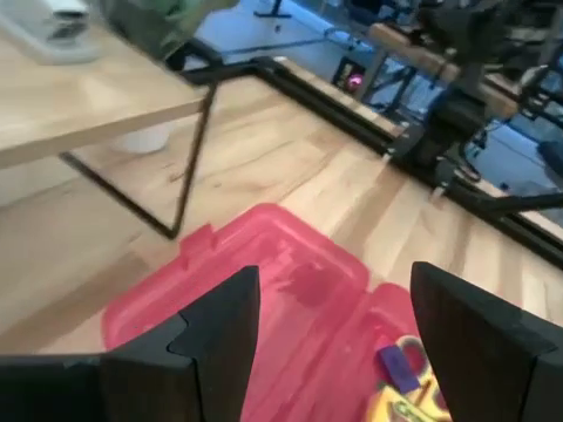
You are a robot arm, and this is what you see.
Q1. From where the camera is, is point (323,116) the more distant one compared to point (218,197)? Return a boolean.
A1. True

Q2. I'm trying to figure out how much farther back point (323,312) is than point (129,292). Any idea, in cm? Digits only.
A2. 5.6

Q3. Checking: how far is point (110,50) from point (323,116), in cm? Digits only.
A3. 49.5

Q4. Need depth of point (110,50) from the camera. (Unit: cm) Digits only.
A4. 27.8

